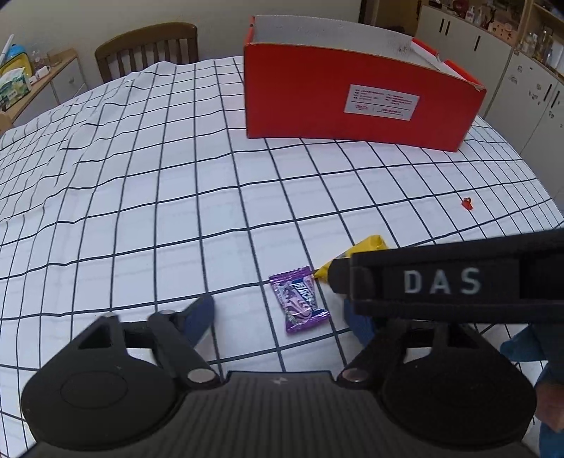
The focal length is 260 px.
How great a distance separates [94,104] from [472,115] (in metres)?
0.574

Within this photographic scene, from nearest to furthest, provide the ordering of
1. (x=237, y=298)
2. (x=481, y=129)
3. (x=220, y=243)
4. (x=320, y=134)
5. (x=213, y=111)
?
1. (x=237, y=298)
2. (x=220, y=243)
3. (x=320, y=134)
4. (x=213, y=111)
5. (x=481, y=129)

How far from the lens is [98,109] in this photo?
0.309 m

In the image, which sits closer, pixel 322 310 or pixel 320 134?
pixel 322 310

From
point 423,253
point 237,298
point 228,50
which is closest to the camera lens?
point 423,253

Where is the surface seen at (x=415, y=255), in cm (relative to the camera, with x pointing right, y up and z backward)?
(4.1, -0.6, -7.1)

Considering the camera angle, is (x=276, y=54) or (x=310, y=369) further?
(x=276, y=54)

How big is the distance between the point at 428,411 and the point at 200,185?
227mm

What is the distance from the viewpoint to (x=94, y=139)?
274 millimetres

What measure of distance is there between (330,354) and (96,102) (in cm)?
51.1

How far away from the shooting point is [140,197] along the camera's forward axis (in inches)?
8.50

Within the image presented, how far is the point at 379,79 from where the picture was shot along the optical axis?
0.670 feet

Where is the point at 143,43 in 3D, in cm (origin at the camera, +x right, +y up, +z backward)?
(-51.9, 74.2, -71.7)

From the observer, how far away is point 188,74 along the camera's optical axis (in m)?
0.380

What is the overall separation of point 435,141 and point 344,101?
137 millimetres

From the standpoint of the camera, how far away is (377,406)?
0.154ft

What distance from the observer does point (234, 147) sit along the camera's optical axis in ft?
0.845

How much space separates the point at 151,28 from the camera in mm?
674

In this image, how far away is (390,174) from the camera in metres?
0.244

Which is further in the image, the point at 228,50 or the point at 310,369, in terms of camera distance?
the point at 228,50

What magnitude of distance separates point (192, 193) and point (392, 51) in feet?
1.326

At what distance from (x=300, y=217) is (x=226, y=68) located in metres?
0.352

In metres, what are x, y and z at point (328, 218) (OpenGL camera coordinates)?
(0.040, 0.014, -0.210)
